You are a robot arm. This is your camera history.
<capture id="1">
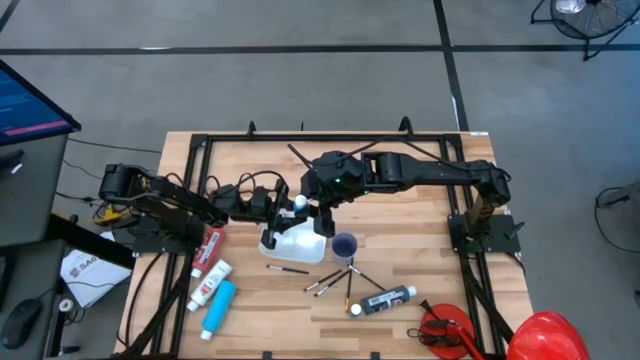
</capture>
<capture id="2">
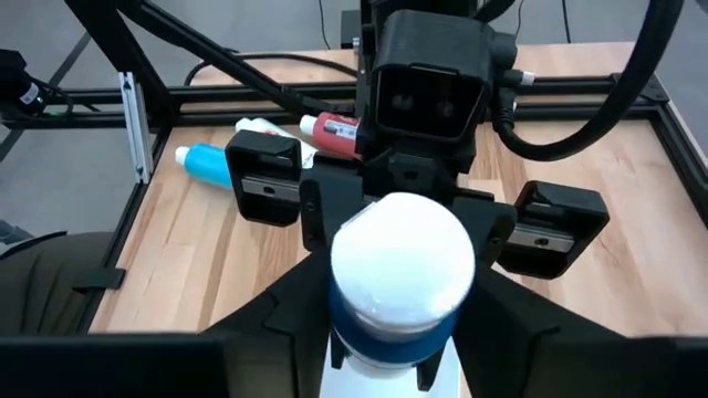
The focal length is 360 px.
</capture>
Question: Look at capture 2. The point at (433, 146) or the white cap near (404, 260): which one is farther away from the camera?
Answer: The point at (433, 146).

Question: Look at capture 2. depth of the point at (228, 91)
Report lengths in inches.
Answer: 22.8 in.

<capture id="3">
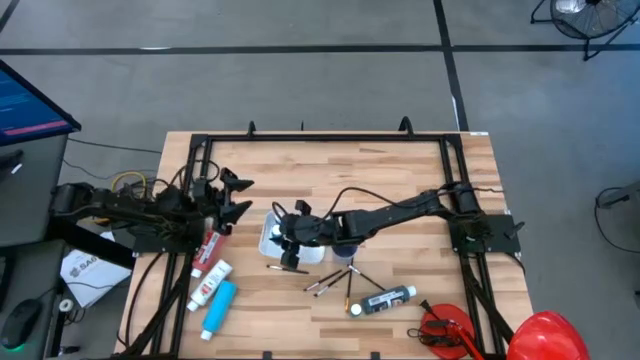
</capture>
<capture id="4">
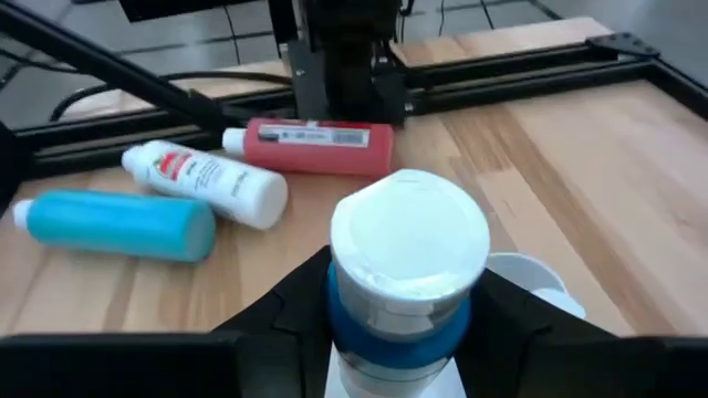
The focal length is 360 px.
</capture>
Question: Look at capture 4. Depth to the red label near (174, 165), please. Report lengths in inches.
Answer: 12.1 in.

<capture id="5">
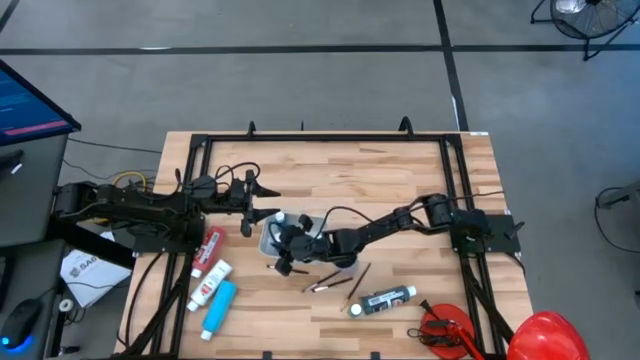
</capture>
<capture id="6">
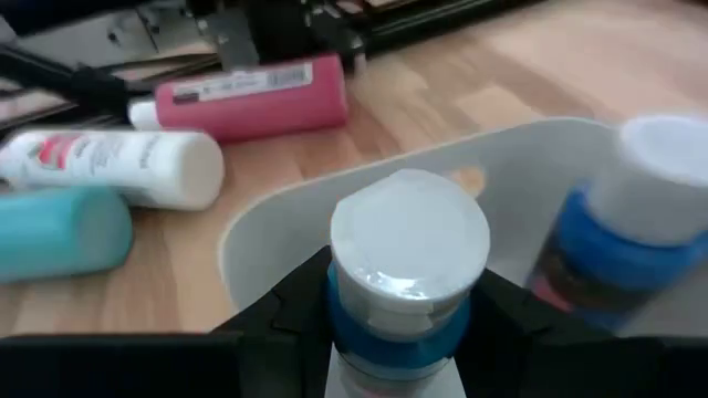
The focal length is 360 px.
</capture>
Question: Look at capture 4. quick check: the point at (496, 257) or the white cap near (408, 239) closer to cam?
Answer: The white cap near (408, 239).

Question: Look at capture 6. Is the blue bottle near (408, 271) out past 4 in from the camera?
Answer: No.

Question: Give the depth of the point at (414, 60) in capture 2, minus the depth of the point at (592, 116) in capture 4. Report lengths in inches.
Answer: -10.3 in.

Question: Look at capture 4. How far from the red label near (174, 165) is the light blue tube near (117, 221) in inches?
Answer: 2.5 in.

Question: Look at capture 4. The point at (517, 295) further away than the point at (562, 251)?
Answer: No.

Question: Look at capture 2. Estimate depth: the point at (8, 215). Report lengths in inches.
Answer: 59.1 in.

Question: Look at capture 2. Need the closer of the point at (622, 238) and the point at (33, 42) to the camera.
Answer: The point at (622, 238).

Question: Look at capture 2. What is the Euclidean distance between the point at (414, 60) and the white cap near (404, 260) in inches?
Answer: 3.8 in.

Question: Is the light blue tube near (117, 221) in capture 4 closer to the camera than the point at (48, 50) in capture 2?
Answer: Yes.

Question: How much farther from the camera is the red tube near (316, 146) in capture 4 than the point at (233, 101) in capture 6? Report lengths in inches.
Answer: 2.8 in.

